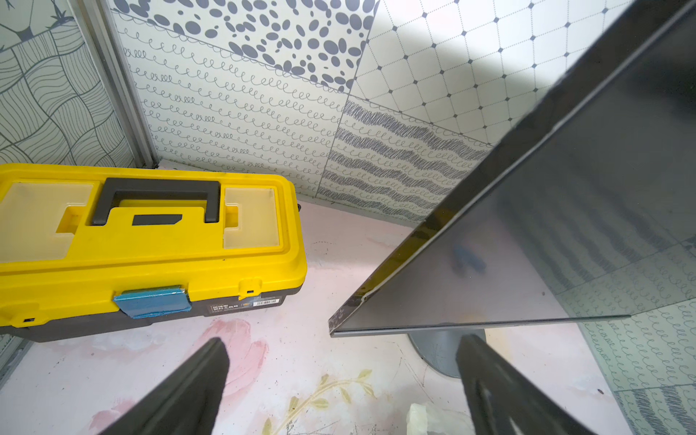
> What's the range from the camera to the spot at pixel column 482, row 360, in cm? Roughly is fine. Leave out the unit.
8
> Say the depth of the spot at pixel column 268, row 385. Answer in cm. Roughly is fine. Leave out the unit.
38
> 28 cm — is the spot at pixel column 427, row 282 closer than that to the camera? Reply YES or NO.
YES
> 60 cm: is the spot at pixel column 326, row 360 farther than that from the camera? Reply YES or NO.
NO
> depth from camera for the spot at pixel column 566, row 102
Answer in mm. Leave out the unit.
81
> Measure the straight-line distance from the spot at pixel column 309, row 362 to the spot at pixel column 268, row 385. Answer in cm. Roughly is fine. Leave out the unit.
7
